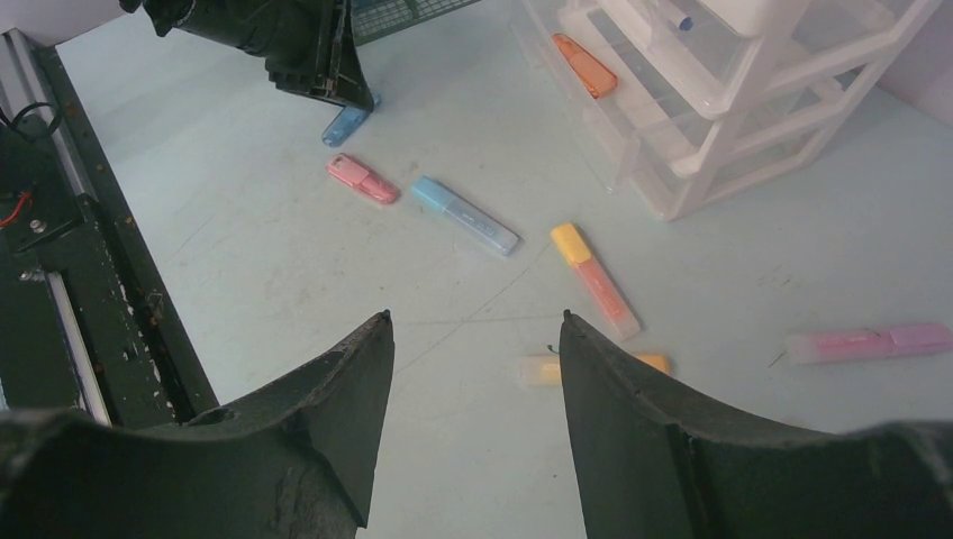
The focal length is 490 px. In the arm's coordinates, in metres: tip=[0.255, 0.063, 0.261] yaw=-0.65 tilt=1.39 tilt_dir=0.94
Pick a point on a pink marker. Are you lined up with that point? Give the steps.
Pink marker: at (922, 339)
Going straight down, the gripper lands at: (502, 447)
Error right in the image ≈ 0.325 m
Error up in the image ≈ 0.071 m
Image right, in the arm's axes = (cos(yaw), sin(yaw)) = (cos(-0.65), sin(-0.65)) = (0.796, -0.605)
Image up, in the arm's axes = (-sin(yaw), cos(yaw)) = (0.605, 0.796)
Move = error right × image right + error up × image up = 0.325 × (0.796, -0.605) + 0.071 × (0.605, 0.796) = (0.302, -0.140) m
Target = tip + move = (0.255, 0.063) + (0.302, -0.140) = (0.557, -0.077) m
Length of the move = √(0.302² + (-0.140)²) = 0.333 m
Lined up (within 0.02 m)? 0.333 ≥ 0.02, so no
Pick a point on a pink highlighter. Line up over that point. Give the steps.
Pink highlighter: at (345, 168)
Going straight down, the gripper lands at: (502, 447)
Error right in the image ≈ -0.154 m
Error up in the image ≈ 0.269 m
Image right, in the arm's axes = (cos(yaw), sin(yaw)) = (cos(-0.65), sin(-0.65)) = (0.796, -0.605)
Image up, in the arm's axes = (-sin(yaw), cos(yaw)) = (0.605, 0.796)
Move = error right × image right + error up × image up = -0.154 × (0.796, -0.605) + 0.269 × (0.605, 0.796) = (0.040, 0.307) m
Target = tip + move = (0.255, 0.063) + (0.040, 0.307) = (0.295, 0.370) m
Length of the move = √(0.040² + 0.307²) = 0.310 m
Lined up before moving (within 0.02 m)? 0.310 ≥ 0.02, so no
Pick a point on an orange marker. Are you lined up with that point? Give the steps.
Orange marker: at (600, 81)
Going straight down, the gripper lands at: (502, 447)
Error right in the image ≈ 0.095 m
Error up in the image ≈ 0.288 m
Image right, in the arm's axes = (cos(yaw), sin(yaw)) = (cos(-0.65), sin(-0.65)) = (0.796, -0.605)
Image up, in the arm's axes = (-sin(yaw), cos(yaw)) = (0.605, 0.796)
Move = error right × image right + error up × image up = 0.095 × (0.796, -0.605) + 0.288 × (0.605, 0.796) = (0.250, 0.172) m
Target = tip + move = (0.255, 0.063) + (0.250, 0.172) = (0.505, 0.235) m
Length of the move = √(0.250² + 0.172²) = 0.303 m
Lined up (within 0.02 m)? 0.303 ≥ 0.02, so no
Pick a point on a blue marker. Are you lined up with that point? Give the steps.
Blue marker: at (432, 193)
Going straight down, the gripper lands at: (502, 447)
Error right in the image ≈ -0.062 m
Error up in the image ≈ 0.229 m
Image right, in the arm's axes = (cos(yaw), sin(yaw)) = (cos(-0.65), sin(-0.65)) = (0.796, -0.605)
Image up, in the arm's axes = (-sin(yaw), cos(yaw)) = (0.605, 0.796)
Move = error right × image right + error up × image up = -0.062 × (0.796, -0.605) + 0.229 × (0.605, 0.796) = (0.089, 0.220) m
Target = tip + move = (0.255, 0.063) + (0.089, 0.220) = (0.344, 0.283) m
Length of the move = √(0.089² + 0.220²) = 0.237 m
Lined up (within 0.02 m)? 0.237 ≥ 0.02, so no
